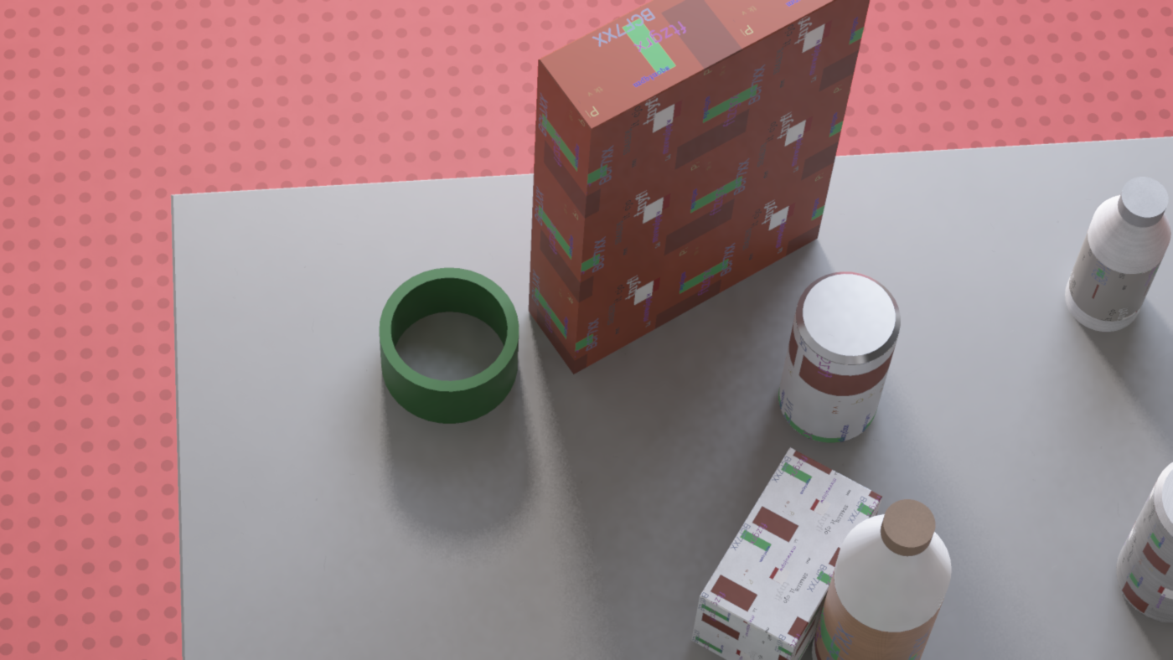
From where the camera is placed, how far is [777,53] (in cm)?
166.6

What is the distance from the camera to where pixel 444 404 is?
1.83 m

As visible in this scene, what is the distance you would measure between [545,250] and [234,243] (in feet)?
0.80

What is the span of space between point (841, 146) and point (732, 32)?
1091 millimetres

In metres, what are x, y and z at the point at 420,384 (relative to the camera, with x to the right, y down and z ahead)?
(-0.107, 0.035, 1.819)

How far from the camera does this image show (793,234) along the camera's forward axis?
190.3 centimetres

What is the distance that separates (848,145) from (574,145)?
3.637 ft

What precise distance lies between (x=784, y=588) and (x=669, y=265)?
0.756ft

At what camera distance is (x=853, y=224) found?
1.94 m

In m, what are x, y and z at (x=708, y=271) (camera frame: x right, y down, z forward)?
(0.081, -0.038, 1.870)

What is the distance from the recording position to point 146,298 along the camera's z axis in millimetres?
2616

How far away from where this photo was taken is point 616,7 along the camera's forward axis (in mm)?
2785

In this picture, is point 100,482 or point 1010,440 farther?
point 100,482

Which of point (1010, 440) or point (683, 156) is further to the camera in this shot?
point (1010, 440)

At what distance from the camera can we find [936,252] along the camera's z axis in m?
1.93

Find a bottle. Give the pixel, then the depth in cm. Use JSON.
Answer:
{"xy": [1119, 256], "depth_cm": 182.5}

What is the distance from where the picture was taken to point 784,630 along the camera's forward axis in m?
1.72

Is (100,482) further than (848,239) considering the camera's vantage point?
Yes
